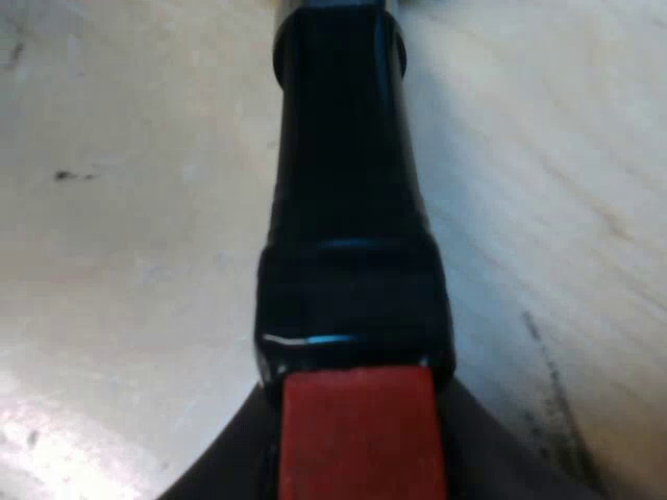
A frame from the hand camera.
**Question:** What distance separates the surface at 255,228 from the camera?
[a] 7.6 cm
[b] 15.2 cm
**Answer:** [b]

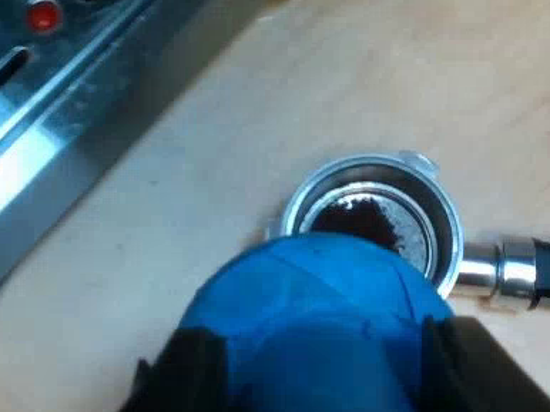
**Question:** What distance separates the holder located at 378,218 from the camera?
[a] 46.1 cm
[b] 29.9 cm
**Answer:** [b]

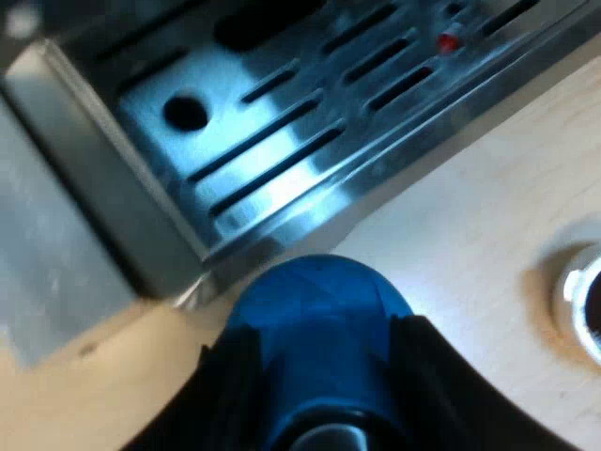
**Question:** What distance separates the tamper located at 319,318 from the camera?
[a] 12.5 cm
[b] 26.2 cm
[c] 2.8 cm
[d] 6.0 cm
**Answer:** [a]

